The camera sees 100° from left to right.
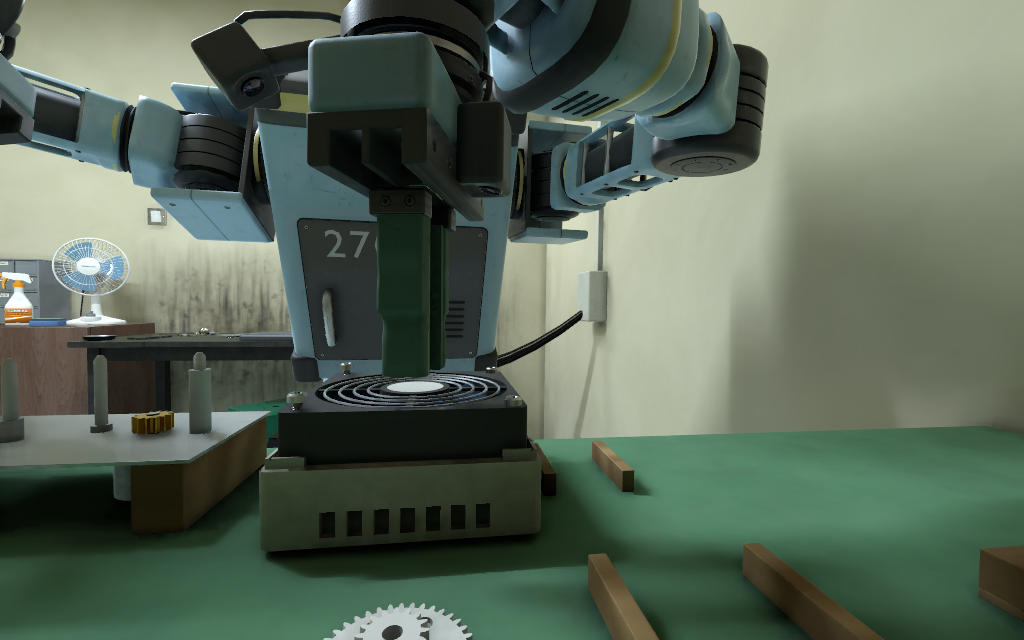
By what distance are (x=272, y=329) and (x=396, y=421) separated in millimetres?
2442

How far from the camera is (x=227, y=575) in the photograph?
184mm

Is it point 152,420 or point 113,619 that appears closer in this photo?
point 113,619

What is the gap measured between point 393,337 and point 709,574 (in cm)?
17.4

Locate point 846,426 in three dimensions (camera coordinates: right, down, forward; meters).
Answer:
(0.465, 0.148, 0.603)

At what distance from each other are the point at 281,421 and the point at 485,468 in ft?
0.321

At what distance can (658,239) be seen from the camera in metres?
1.155

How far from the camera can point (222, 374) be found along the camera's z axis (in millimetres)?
2294

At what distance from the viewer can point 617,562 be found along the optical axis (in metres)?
0.197

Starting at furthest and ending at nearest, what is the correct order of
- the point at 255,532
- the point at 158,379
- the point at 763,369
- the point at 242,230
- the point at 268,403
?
the point at 158,379
the point at 268,403
the point at 763,369
the point at 242,230
the point at 255,532

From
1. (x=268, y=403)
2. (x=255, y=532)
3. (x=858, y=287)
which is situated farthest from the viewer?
(x=268, y=403)

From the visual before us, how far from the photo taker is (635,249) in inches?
51.12

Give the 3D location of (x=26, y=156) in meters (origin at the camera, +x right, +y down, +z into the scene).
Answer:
(-2.390, -0.805, 2.133)

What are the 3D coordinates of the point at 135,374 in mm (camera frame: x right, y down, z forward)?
(-1827, 265, 2103)

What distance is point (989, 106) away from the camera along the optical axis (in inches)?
17.52

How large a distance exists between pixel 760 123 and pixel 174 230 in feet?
8.907

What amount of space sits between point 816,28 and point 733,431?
2.249 feet

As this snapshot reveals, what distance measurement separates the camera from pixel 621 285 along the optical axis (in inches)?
55.24

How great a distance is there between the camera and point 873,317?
0.565 meters

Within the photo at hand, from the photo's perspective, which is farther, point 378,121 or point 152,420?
point 152,420

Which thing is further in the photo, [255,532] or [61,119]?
[61,119]

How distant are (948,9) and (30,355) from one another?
2.852m

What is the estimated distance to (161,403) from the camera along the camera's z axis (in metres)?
2.162
